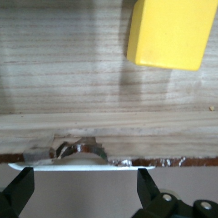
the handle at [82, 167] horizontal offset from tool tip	left by 5 millimetres
